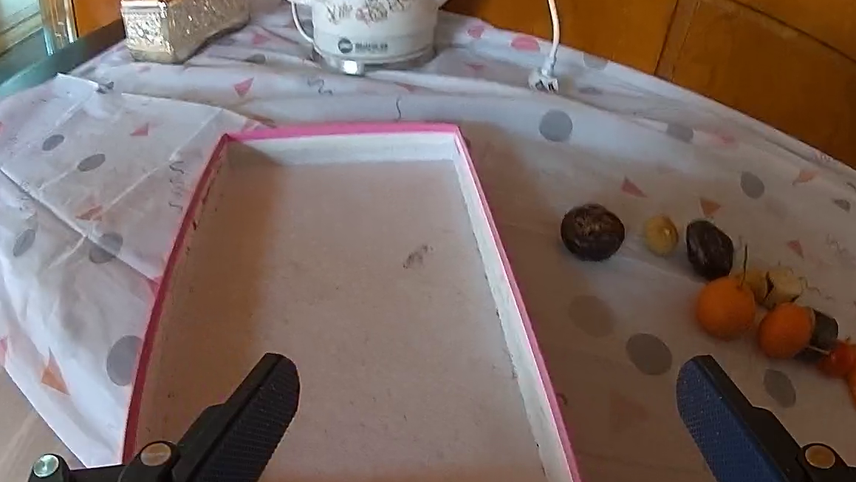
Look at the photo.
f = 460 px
Between the tissue box near (201, 3) and the dark shrivelled fruit near (591, 230), which one has the shorter length in reality?
Answer:
the dark shrivelled fruit
To get to the tissue box near (201, 3), must the pink-edged shallow box near (348, 250) move right or left in the picture?
Answer:
left
In relation to the dark shrivelled fruit near (591, 230), is the pink-edged shallow box near (348, 250) right or left in the image?
Answer:
left
In the image, is the tissue box near (201, 3) up or down from the dark shrivelled fruit near (591, 230)?
Answer:
up
does moving the dark shrivelled fruit near (591, 230) to the tissue box near (201, 3) mean bringing it closer to the camera or farther from the camera?
Answer:
farther
To reach where the pink-edged shallow box near (348, 250) sits, must the tissue box near (201, 3) move closer to the camera or farther from the camera?
Answer:
closer
In image coordinates, must the tissue box near (201, 3) move up or down to reach the pink-edged shallow box near (348, 250)?
Answer:
down
